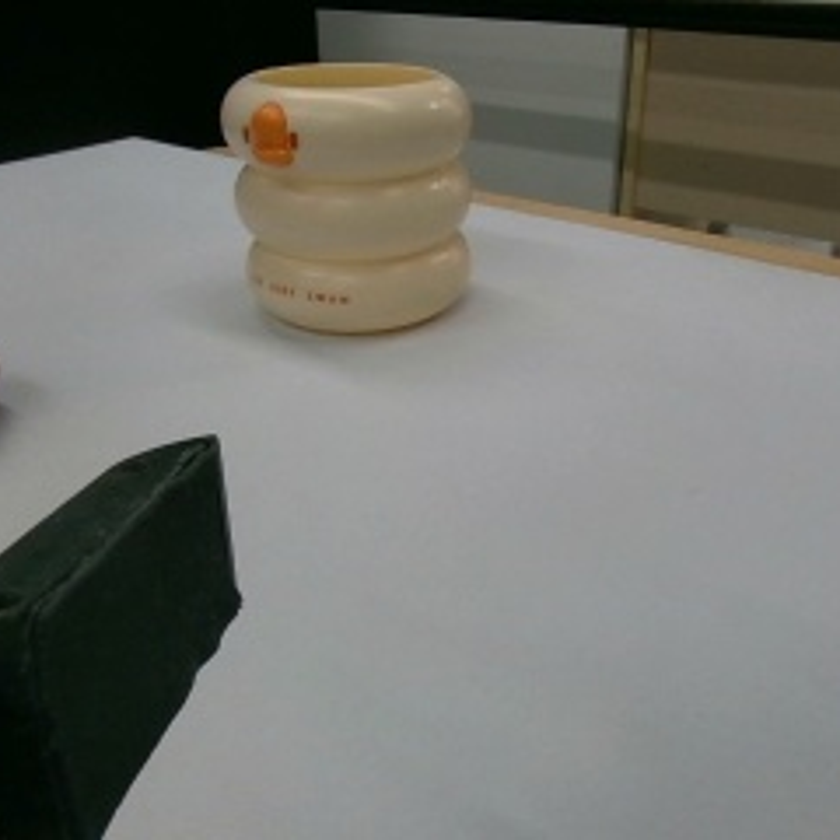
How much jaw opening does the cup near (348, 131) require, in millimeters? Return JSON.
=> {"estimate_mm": 97}
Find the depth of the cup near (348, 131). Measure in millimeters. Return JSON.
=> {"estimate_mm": 281}
